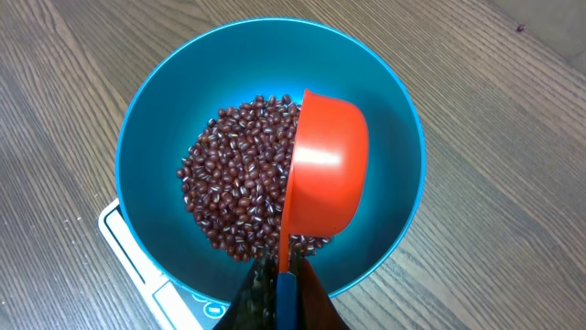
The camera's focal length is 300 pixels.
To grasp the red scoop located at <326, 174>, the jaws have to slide right.
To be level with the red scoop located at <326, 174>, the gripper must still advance 3 centimeters.
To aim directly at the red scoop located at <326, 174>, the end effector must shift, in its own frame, up.
